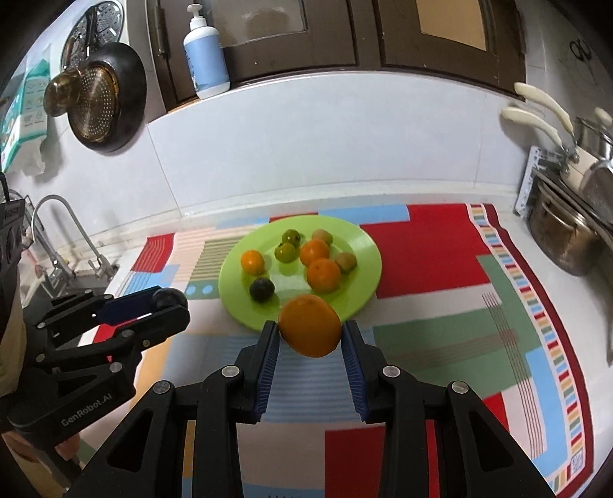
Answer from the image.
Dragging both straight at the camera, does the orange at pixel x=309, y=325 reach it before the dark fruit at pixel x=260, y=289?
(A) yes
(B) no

(A) yes

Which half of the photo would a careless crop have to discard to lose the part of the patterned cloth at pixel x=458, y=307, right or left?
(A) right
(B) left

(A) right

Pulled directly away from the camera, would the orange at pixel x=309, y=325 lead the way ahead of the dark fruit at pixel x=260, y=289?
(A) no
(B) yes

(A) no

